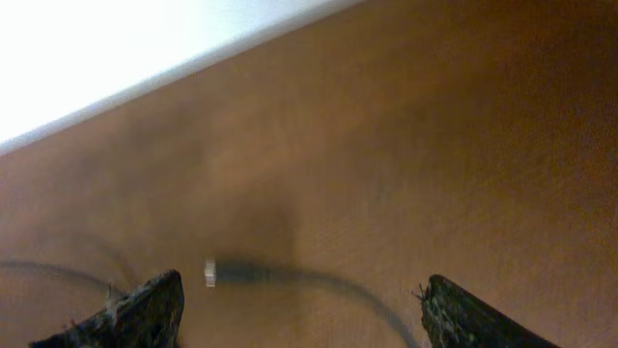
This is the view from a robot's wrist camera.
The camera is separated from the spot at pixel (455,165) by 8.5 in.
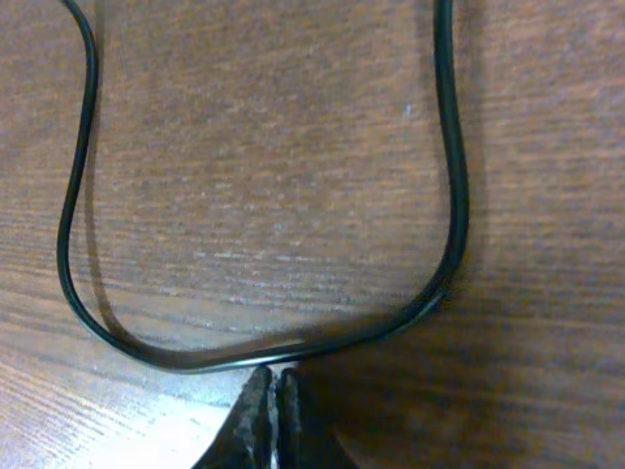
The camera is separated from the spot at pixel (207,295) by 4.4 in.
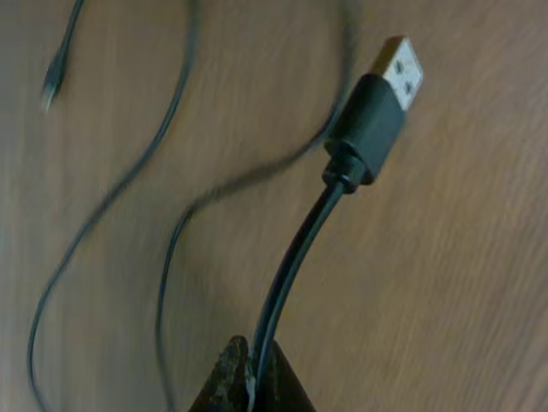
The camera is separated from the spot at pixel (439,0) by 6.9 in.
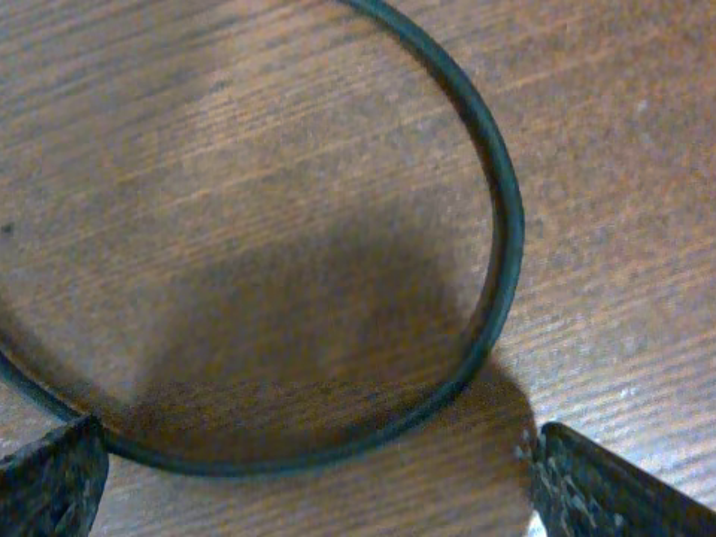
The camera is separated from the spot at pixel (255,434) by 3.9 in.
